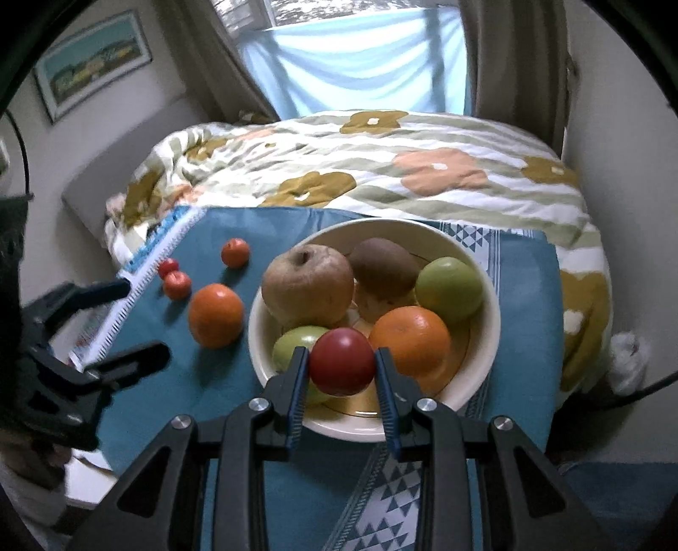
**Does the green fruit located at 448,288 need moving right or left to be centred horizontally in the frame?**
left

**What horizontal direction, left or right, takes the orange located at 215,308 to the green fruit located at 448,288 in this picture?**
right

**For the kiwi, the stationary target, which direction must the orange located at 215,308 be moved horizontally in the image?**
right

